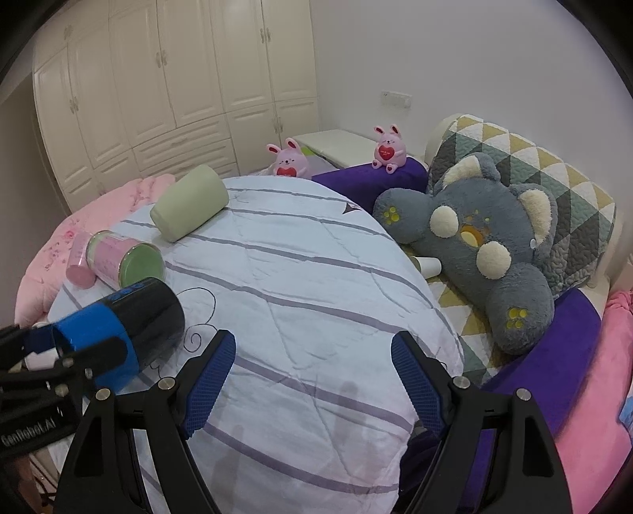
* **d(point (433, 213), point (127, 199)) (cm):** 135.7
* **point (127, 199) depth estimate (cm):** 95.8
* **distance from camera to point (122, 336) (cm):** 11.3
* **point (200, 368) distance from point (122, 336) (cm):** 8.2
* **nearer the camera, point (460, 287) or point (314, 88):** point (460, 287)
